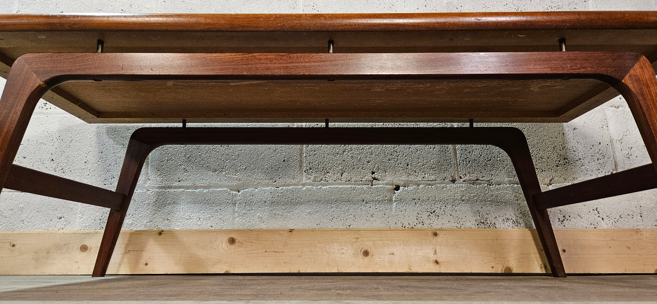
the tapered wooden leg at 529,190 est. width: 4cm
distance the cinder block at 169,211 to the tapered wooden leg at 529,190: 98cm
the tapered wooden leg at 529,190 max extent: 37cm
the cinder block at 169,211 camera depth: 124cm
